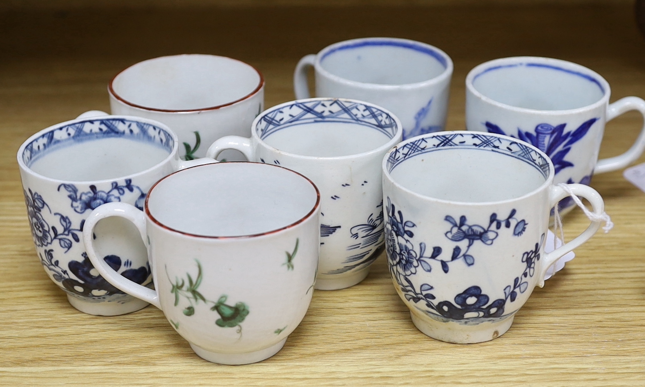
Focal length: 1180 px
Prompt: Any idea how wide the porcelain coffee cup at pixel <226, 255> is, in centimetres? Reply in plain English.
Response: Edge to edge, the porcelain coffee cup at pixel <226, 255> spans 7.8 centimeters.

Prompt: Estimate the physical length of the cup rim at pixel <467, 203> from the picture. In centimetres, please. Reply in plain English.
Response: The length of the cup rim at pixel <467, 203> is about 6.2 centimeters.

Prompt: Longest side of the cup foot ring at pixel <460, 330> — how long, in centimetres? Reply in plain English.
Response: Taking its longest dimension, the cup foot ring at pixel <460, 330> measures about 3.3 centimeters.

